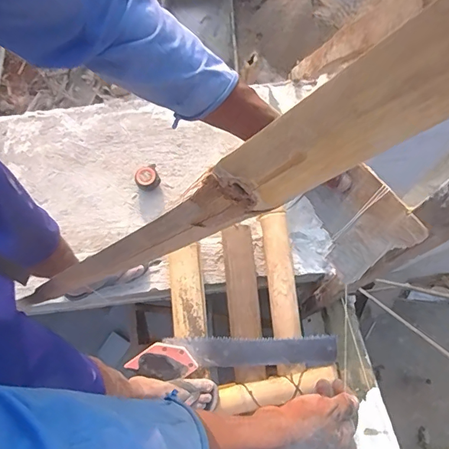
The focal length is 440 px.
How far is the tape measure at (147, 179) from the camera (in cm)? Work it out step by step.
Endpoints: (143, 166), (151, 190)
Real span ≈ 7.4 cm
Span in the image = √((151 - 143)² + (190 - 166)²) = 25 px
Depth = focal length × real span / span in the image = 440 × 7.4 / 25 = 130.2 cm
